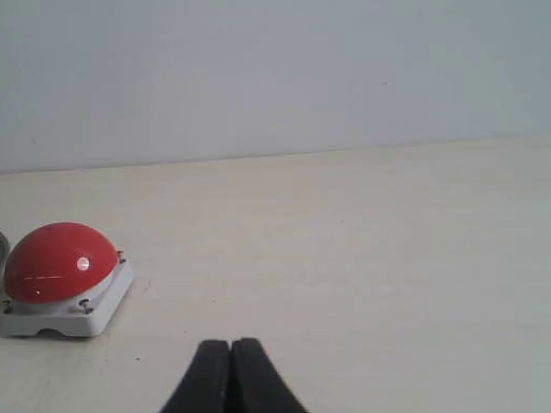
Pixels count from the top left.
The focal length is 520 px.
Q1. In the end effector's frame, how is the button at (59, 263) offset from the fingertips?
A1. 0.125 m to the left; 0.087 m down; 0.269 m forward

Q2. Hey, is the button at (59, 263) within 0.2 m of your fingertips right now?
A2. No

